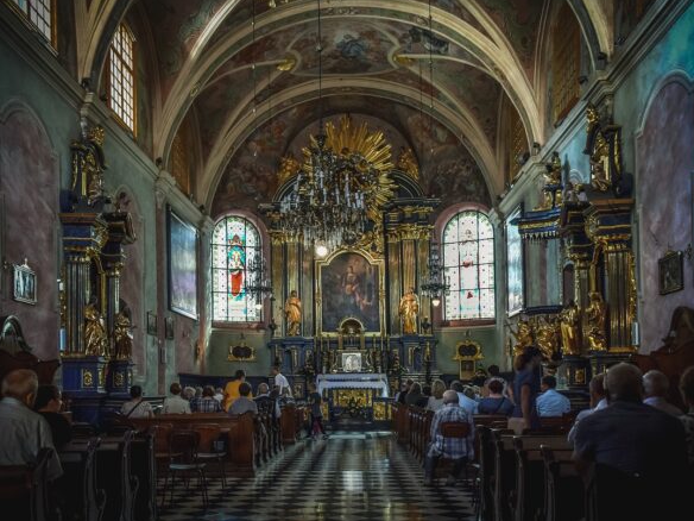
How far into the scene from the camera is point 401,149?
3063cm

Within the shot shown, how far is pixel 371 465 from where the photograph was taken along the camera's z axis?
50.5 ft

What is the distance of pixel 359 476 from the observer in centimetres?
1368

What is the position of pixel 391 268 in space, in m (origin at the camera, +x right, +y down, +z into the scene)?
(1.40, 0.24, 30.29)

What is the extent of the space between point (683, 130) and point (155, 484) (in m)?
8.24

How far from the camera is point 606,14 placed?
16.3m

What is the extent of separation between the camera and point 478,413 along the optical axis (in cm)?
1384

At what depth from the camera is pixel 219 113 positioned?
27.5 metres

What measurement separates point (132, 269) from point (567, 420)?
37.2 feet

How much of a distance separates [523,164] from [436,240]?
7.07 meters

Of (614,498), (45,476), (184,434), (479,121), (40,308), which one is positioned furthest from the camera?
(479,121)

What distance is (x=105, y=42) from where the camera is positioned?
56.4 feet

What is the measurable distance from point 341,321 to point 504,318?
5.40 m

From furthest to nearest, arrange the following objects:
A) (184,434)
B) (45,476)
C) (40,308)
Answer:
(40,308) → (184,434) → (45,476)

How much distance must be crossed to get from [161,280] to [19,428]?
17.4m

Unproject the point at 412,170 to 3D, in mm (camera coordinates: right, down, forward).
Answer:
(2072, -2820, 30268)

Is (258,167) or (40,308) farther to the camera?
(258,167)

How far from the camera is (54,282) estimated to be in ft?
49.8

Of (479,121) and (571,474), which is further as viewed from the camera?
(479,121)

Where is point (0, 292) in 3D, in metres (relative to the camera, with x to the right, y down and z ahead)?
(-4.62, 0.42, 12.81)

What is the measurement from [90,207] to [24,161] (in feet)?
6.48

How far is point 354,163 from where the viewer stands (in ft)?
77.6

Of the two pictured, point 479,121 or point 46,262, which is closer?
point 46,262
